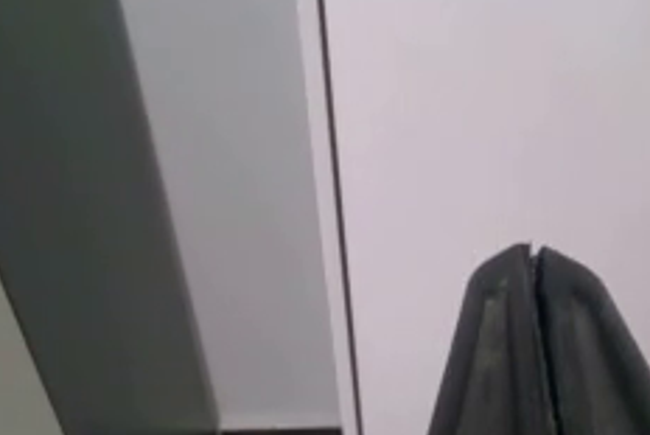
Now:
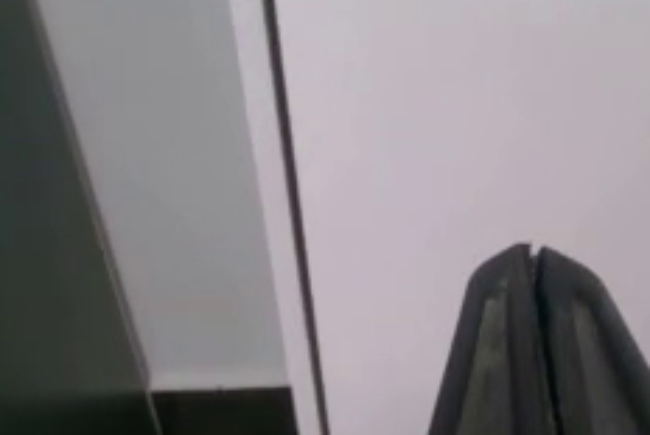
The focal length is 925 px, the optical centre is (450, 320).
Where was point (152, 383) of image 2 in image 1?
[221, 423]
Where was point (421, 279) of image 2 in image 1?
[430, 397]
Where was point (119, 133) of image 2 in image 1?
[209, 251]
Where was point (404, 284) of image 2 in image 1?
[420, 400]
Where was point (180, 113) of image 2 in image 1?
[255, 238]
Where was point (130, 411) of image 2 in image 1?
out of view
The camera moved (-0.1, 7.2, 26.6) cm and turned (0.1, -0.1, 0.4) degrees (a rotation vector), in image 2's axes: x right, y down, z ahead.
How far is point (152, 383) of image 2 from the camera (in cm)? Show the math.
In image 1: (221, 423)
Lens distortion: small
With the camera's turn undone = (221, 423) rotated by (-0.1, 0.1, -0.4) degrees = (223, 426)
Shift in x = 223 - 152 = 71 px
Pixels from centre = 223 - 450 = -227 px
Depth = (focal length * move right - pixels from centre * move ahead) / shift = (925 * (-0.1) - (-227) * 26.6) / 71 = (-92.5 - (-6038.2)) / 71 = 5945.7 / 71 = 83.7 cm
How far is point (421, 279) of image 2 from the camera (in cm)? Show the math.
In image 1: (430, 397)
Lens distortion: small
With the camera's turn undone = (430, 397) rotated by (-0.1, 0.1, -0.4) degrees = (432, 399)
Shift in y = 399 - 279 = 120 px
Pixels from centre = 399 - 320 = 79 px
Depth = (focal length * move down - pixels from centre * move ahead) / shift = (925 * 7.2 - 79 * 26.6) / 120 = (6660 - 2101.4) / 120 = 4558.6 / 120 = 38.0 cm
